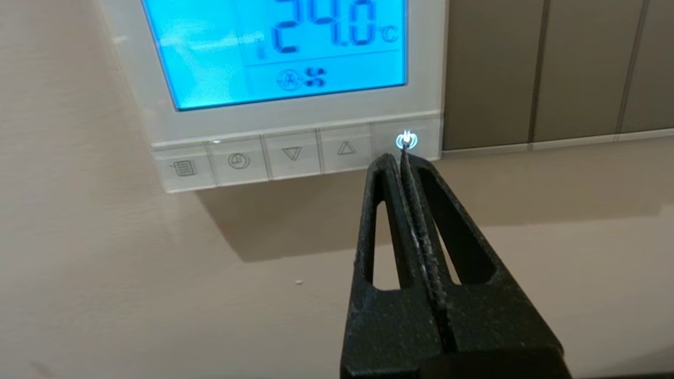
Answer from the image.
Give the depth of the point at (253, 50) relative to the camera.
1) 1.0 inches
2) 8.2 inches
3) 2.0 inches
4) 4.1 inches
4)
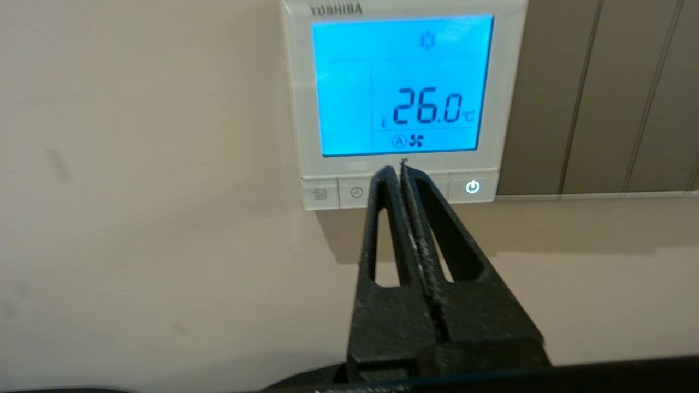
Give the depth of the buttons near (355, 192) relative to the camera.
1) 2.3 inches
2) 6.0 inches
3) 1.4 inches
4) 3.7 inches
2)
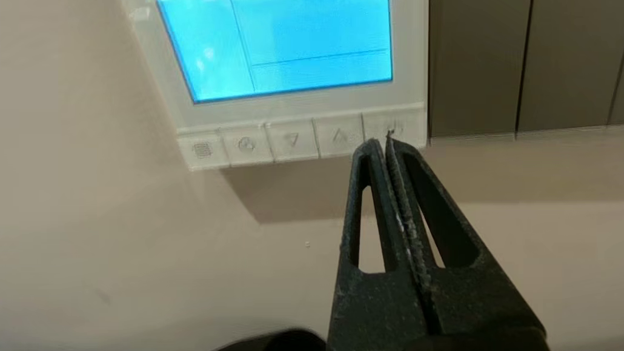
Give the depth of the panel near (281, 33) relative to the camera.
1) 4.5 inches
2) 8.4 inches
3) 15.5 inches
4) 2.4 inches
1)
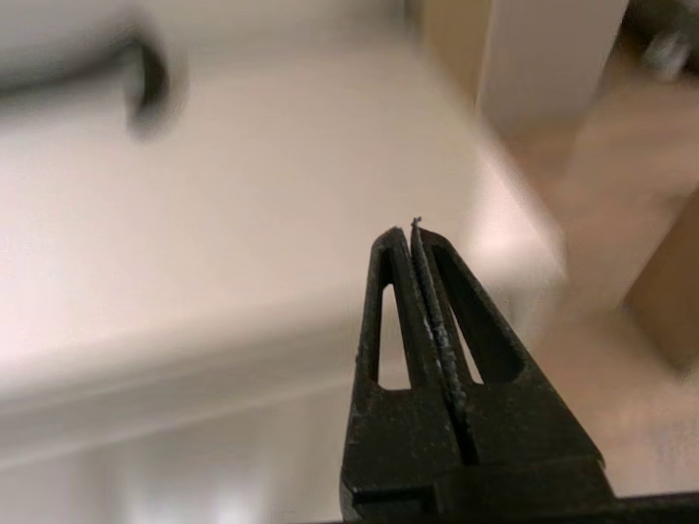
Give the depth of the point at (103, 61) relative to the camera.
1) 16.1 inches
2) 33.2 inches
1)
